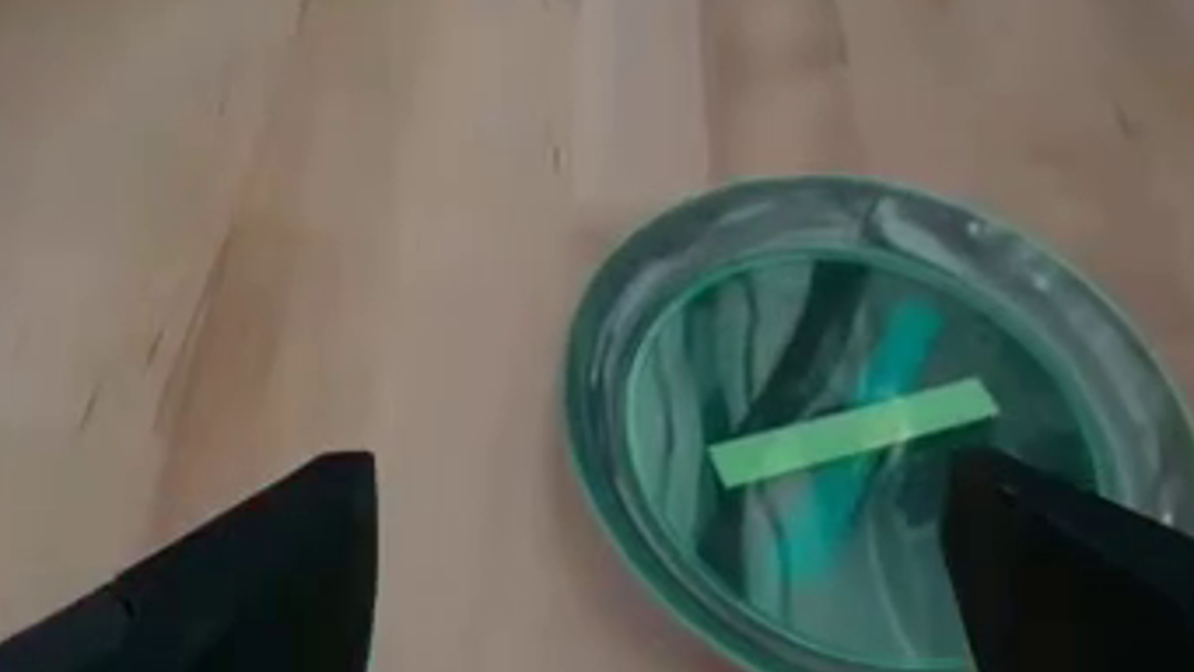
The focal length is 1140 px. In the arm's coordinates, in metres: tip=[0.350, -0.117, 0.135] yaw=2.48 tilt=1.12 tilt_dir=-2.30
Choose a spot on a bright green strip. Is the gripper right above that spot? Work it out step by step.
Bright green strip: pixel (761, 456)
Going straight down, the gripper lands: below the picture
Gap right in the picture ≈ 0.055 m
Gap up in the picture ≈ 0.111 m
Picture right, in the arm's axes = (cos(yaw), sin(yaw)) = (cos(2.48), sin(2.48)) = (-0.789, 0.614)
Picture up, in the arm's axes = (-sin(yaw), cos(yaw)) = (-0.614, -0.789)
Move = gap right * picture right + gap up * picture up = 0.055 * (-0.789, 0.614) + 0.111 * (-0.614, -0.789) = (-0.112, -0.054) m
New position = tip + move = (0.350, -0.117) + (-0.112, -0.054) = (0.238, -0.171) m
Distance to move = sqrt((-0.112)^2 + (-0.054)^2) = 0.124 m
Lined up (within 0.02 m)? 0.124 >= 0.02, so no
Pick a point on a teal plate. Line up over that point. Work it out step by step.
Teal plate: pixel (831, 330)
Going straight down, the gripper lands: below the picture
Gap right in the picture ≈ 0.079 m
Gap up in the picture ≈ 0.155 m
Picture right, in the arm's axes = (cos(yaw), sin(yaw)) = (cos(2.48), sin(2.48)) = (-0.789, 0.614)
Picture up, in the arm's axes = (-sin(yaw), cos(yaw)) = (-0.614, -0.789)
Move = gap right * picture right + gap up * picture up = 0.079 * (-0.789, 0.614) + 0.155 * (-0.614, -0.789) = (-0.158, -0.074) m
New position = tip + move = (0.350, -0.117) + (-0.158, -0.074) = (0.192, -0.191) m
Distance to move = sqrt((-0.158)^2 + (-0.074)^2) = 0.174 m
Lined up to begin with (within 0.02 m)? 0.174 >= 0.02, so no
